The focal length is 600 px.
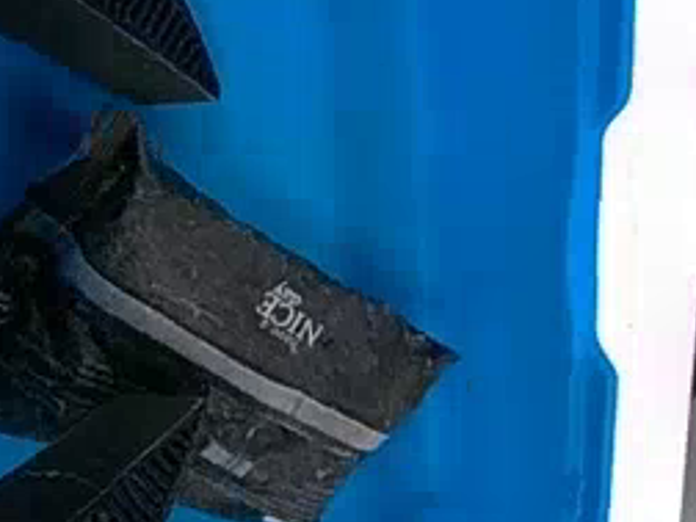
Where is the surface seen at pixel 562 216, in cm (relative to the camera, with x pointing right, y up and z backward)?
(6.6, 1.4, -17.7)

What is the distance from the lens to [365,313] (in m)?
0.185

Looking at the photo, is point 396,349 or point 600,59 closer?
point 600,59

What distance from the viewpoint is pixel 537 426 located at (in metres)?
0.202

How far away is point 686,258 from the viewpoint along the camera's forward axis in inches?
12.67

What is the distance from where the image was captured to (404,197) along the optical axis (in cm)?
21.3

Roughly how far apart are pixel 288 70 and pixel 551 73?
0.082 meters

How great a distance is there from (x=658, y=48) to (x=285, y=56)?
0.197 metres

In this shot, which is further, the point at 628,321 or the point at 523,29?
the point at 628,321

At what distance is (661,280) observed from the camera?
31.5 centimetres

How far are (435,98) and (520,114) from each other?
1.29 inches

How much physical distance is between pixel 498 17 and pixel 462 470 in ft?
0.542

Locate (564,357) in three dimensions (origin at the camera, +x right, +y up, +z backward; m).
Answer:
(0.071, -0.032, -0.189)

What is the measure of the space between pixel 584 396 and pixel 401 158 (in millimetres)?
102

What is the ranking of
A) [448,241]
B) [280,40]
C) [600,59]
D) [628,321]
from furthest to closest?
[628,321]
[448,241]
[280,40]
[600,59]

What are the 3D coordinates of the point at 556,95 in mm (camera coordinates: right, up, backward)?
(62, 49, -170)

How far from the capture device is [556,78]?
6.66 inches

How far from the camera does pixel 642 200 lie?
0.293 meters

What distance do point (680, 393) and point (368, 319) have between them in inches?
10.49

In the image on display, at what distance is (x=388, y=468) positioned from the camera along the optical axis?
0.774 ft

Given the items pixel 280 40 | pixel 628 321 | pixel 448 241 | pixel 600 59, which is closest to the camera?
pixel 600 59

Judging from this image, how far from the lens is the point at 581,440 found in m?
0.192
